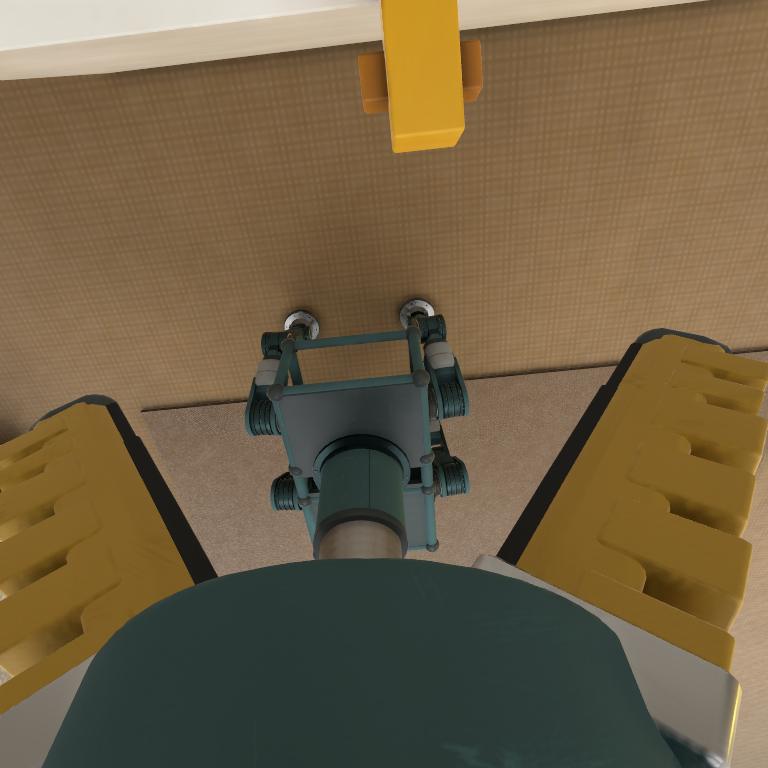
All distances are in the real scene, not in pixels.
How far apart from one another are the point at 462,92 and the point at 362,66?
5.3 cm

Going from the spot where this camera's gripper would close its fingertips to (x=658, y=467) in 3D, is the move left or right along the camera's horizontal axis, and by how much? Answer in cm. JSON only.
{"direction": "right", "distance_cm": 4.2}

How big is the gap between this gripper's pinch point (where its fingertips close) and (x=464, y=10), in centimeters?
44.8

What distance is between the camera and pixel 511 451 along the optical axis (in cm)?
162.4

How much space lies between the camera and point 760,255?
128.9 cm

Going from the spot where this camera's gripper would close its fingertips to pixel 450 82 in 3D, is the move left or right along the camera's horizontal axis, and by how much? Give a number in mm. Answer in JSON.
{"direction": "right", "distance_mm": 33}

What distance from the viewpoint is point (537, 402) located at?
1515mm

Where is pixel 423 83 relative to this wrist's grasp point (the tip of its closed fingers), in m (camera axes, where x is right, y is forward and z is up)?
(0.021, 0.107, 0.145)

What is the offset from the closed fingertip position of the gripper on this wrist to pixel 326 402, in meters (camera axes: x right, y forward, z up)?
(-0.103, 0.784, -0.026)

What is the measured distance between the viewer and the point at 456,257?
1270 millimetres

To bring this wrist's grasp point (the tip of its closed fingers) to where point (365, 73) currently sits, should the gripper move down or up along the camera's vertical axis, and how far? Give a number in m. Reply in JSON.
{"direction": "up", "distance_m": 0.159}

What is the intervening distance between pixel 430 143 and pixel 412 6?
0.056 metres

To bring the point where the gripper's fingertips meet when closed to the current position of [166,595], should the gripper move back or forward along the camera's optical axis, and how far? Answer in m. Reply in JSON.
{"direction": "back", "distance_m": 0.053}

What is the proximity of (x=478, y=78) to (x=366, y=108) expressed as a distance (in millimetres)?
57

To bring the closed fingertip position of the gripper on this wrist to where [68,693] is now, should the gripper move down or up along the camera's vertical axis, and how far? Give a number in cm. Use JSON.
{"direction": "down", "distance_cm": 2.6}

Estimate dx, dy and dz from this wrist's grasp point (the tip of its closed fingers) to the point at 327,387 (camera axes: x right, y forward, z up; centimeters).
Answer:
(-10.0, 77.0, 0.1)

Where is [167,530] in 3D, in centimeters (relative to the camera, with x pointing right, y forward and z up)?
(-3.4, 7.7, -2.3)

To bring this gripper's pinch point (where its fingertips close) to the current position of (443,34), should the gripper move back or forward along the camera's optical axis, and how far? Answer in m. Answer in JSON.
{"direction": "forward", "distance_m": 0.103}

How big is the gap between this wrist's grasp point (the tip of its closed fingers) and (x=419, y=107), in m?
0.176

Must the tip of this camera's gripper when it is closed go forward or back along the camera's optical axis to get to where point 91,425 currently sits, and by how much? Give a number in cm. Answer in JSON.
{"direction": "back", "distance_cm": 1.8}
